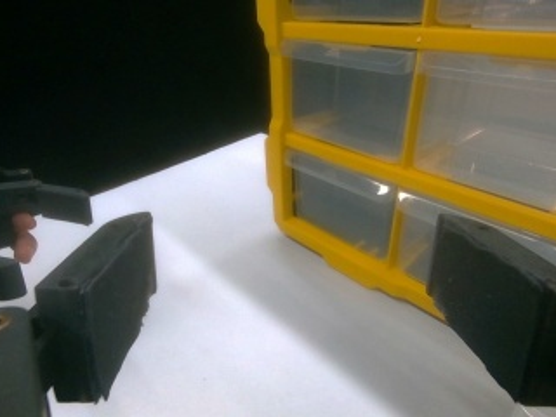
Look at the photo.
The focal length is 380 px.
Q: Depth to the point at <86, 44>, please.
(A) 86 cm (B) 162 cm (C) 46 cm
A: (C) 46 cm
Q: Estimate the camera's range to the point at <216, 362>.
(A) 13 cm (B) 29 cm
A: (B) 29 cm
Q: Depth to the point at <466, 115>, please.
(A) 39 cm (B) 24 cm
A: (B) 24 cm
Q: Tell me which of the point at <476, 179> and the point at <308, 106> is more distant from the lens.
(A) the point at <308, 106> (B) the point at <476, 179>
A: (A) the point at <308, 106>
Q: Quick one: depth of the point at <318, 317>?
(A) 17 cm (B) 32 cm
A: (B) 32 cm
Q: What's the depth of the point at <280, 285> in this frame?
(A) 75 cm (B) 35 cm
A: (B) 35 cm
